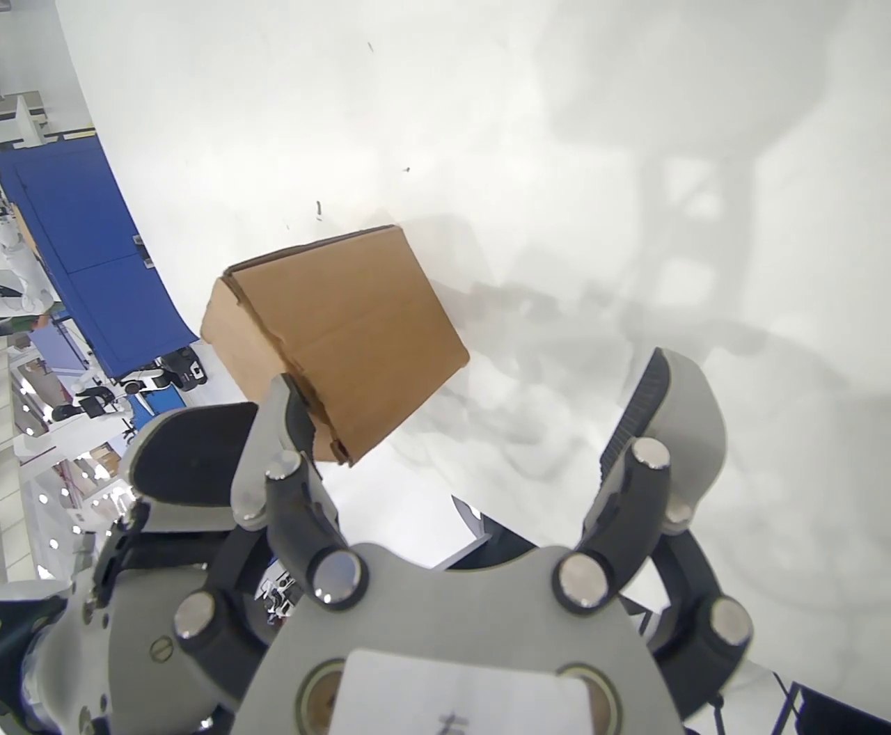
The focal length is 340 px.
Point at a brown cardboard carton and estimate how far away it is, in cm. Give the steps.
Pixel: (348, 314)
Opposite edges: (278, 251), (403, 421)
Apparent size = √((403 - 278)² + (421 - 251)²) = 211 px
Actual size ≈ 8.2 cm
Depth = focal length × actual size / apparent size = 340 × 8.2 / 211 = 13.2 cm
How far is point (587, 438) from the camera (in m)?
0.15
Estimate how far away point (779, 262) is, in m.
0.09
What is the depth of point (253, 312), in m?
0.11
